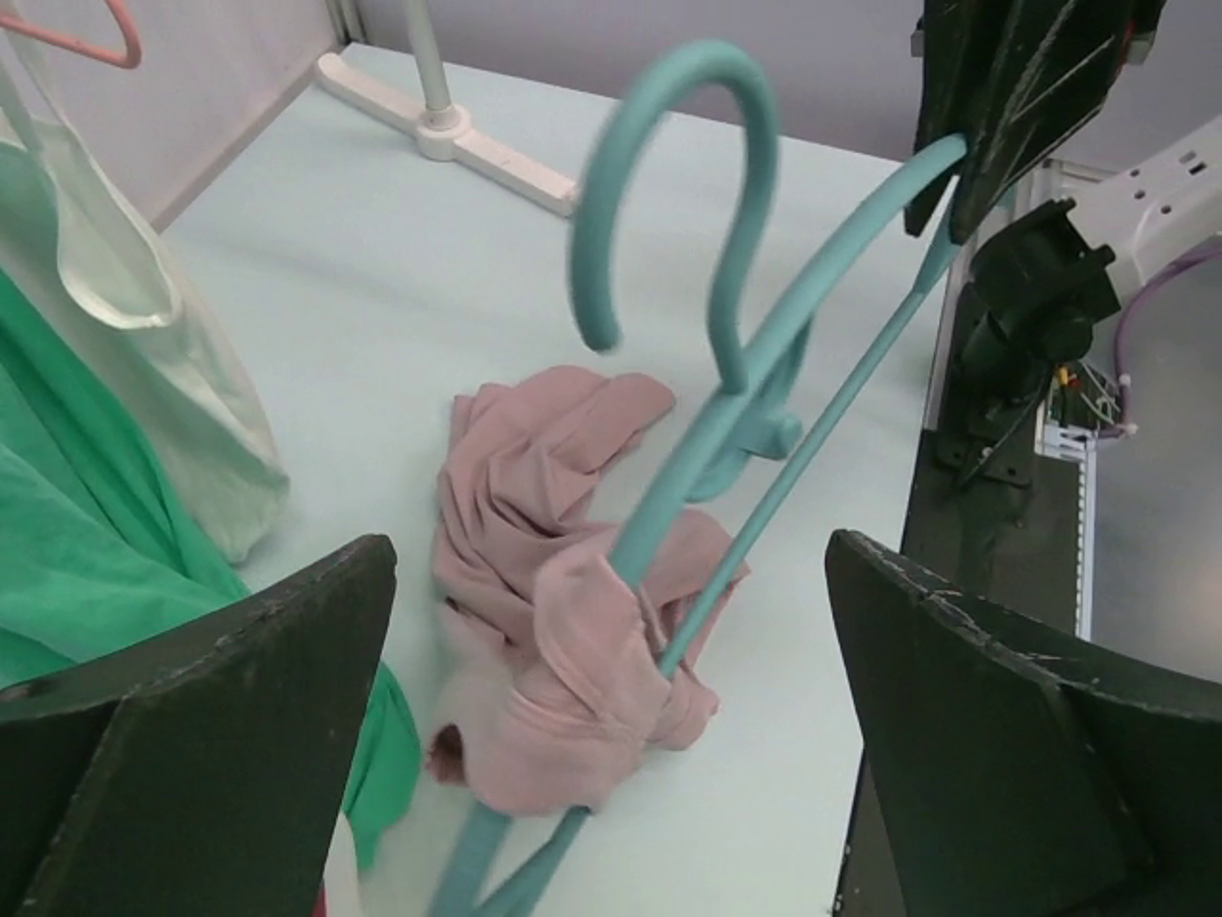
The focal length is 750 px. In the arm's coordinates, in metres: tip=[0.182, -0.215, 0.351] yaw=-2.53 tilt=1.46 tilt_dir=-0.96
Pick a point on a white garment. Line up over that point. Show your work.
White garment: pixel (83, 256)
Where the gripper would land: (621, 814)
Gap right in the picture ≈ -0.252 m
Gap up in the picture ≈ 0.208 m
Picture right, in the arm's axes = (cos(yaw), sin(yaw)) = (cos(-2.53), sin(-2.53)) = (-0.819, -0.574)
Picture up, in the arm's axes = (-sin(yaw), cos(yaw)) = (0.574, -0.819)
Move = gap right × picture right + gap up × picture up = -0.252 × (-0.819, -0.574) + 0.208 × (0.574, -0.819) = (0.326, -0.026) m
Target = tip + move = (0.182, -0.215) + (0.326, -0.026) = (0.508, -0.241) m
Length of the move = √(0.326² + (-0.026)²) = 0.327 m
Lined up before the move (within 0.02 m)? 0.327 ≥ 0.02, so no
